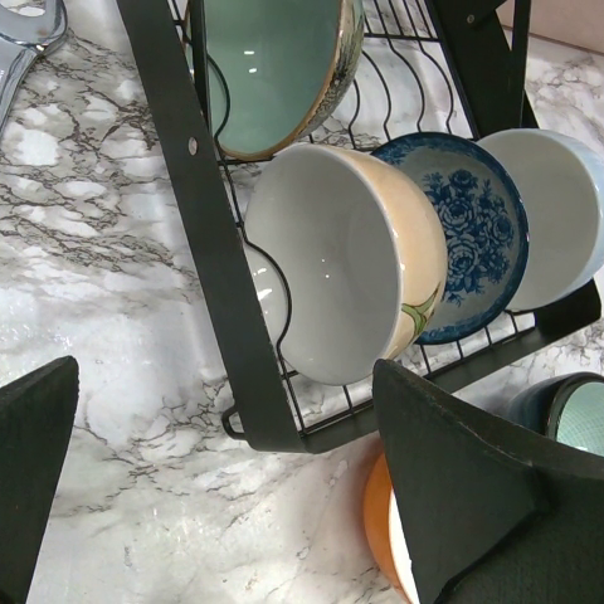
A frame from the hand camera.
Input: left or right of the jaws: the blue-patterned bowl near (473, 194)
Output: Looks like right.
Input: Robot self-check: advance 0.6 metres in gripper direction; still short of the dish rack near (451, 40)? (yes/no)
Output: No.
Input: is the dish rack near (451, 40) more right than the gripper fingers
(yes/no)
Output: Yes.
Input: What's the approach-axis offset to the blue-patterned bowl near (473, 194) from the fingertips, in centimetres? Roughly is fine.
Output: Around 14 centimetres forward.
